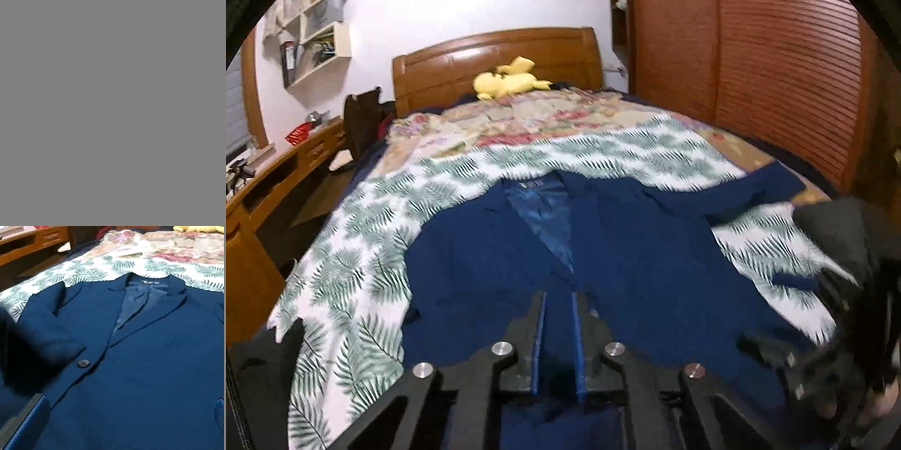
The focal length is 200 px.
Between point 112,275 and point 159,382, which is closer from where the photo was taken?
point 159,382

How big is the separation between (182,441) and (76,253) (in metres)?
1.28

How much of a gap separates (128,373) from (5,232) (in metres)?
1.87

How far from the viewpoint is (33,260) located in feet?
4.98

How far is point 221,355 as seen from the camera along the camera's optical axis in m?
0.24

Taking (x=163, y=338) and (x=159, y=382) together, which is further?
(x=163, y=338)

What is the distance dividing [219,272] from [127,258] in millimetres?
436

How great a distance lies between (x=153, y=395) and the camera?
217mm

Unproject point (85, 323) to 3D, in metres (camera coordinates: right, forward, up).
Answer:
(-0.054, 0.394, 0.029)

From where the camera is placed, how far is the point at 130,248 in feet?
3.64

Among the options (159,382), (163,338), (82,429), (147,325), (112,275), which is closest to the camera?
(82,429)

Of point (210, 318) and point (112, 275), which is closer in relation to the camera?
point (210, 318)

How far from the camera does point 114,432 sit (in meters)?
0.18

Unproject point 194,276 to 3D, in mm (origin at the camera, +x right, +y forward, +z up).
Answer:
(263, 583, 202)

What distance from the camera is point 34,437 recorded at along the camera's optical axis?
8.8cm

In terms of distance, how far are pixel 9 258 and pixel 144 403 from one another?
1456mm

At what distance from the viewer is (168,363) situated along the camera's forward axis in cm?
25.8

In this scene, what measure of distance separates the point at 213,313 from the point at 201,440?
10.15 inches

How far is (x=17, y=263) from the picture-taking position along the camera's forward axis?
1.38 meters

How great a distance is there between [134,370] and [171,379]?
2.10 inches

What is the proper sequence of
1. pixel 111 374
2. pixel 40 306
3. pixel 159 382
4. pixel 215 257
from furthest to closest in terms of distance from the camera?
pixel 215 257, pixel 40 306, pixel 111 374, pixel 159 382

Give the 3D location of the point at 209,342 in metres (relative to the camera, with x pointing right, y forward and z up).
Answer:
(0.141, 0.262, -0.007)

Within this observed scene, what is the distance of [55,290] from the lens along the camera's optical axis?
1.562ft
